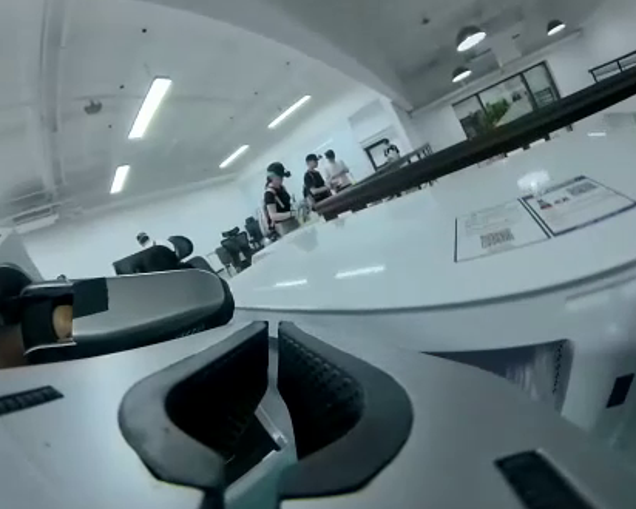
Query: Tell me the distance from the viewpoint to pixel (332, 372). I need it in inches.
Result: It's roughly 3.0 in from the lens.
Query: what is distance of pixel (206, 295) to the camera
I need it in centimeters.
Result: I'd estimate 9.9 cm.
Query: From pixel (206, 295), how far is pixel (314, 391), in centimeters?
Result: Around 6.0 cm.
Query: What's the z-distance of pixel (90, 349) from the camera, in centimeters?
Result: Roughly 6.5 cm.
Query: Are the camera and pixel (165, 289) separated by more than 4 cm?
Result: Yes
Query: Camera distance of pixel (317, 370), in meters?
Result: Looks like 0.083 m.
